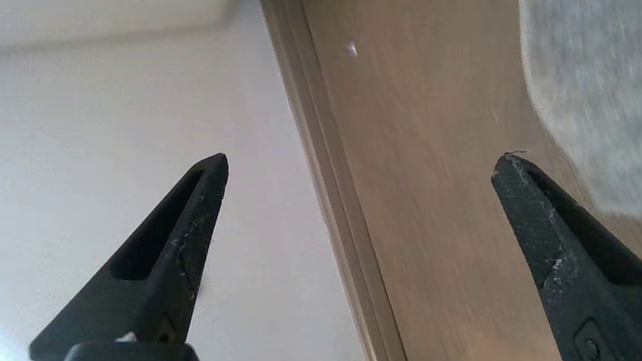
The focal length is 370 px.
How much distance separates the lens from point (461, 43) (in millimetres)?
400

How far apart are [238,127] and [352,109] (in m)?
0.195

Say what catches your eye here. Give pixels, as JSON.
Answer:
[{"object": "rug", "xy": [615, 87]}]

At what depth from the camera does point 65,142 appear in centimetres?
53.0

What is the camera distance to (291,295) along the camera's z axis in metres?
0.625

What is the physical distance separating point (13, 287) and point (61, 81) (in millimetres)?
284

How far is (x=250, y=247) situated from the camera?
60.7 centimetres

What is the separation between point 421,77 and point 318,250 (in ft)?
1.109

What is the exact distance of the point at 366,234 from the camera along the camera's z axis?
2.217ft

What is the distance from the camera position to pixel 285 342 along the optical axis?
24.19 inches

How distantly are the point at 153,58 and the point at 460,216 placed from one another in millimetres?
507

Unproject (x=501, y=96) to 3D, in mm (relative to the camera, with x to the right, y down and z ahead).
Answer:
(183, -85, 372)

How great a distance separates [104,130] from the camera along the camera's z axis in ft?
1.798

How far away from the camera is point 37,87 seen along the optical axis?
1.721 ft

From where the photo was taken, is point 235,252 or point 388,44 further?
point 235,252

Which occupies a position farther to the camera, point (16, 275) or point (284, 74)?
point (284, 74)

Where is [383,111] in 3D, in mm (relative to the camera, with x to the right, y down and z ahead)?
(95, -105, 565)

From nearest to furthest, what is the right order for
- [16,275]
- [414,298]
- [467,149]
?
1. [467,149]
2. [16,275]
3. [414,298]
